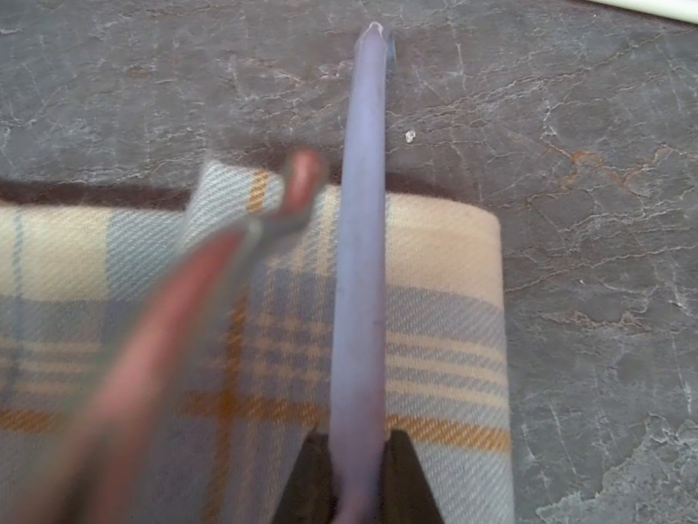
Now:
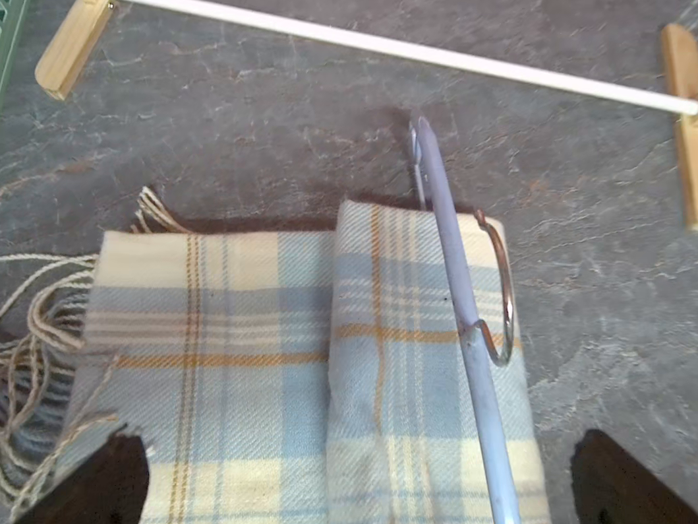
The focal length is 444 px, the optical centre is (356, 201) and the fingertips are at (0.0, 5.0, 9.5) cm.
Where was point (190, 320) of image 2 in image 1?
out of view
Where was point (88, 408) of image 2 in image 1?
out of view
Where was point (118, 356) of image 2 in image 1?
out of view
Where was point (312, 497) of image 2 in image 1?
out of view
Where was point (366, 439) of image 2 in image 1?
out of view
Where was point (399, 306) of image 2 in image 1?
[282, 356]
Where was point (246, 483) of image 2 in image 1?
out of view
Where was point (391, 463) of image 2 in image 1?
out of view
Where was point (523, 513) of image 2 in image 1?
out of view
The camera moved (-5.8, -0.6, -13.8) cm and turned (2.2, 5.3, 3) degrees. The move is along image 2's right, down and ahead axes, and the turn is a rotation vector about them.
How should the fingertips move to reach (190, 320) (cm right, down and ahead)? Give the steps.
Match in image 1: out of view, so can't triangulate
Depth ≈ 30.8 cm
Right of the camera ≈ -11.6 cm
Down from the camera ≈ 7.7 cm
Offset = (right, down, depth) - fingertips = (-11.6, 7.7, 30.8) - (0.0, 5.0, 9.5) = (-11.6, 2.7, 21.3) cm
If I closed now, would that point be between the fingertips? no
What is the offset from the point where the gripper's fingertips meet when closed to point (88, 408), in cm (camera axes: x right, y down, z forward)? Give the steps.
Match in image 1: out of view, so can't triangulate
Depth ≈ 27.4 cm
Right of the camera ≈ -16.6 cm
Down from the camera ≈ 11.9 cm
Offset = (right, down, depth) - fingertips = (-16.6, 11.9, 27.4) - (0.0, 5.0, 9.5) = (-16.6, 6.9, 17.9) cm
If I closed now, would that point be between the fingertips? no
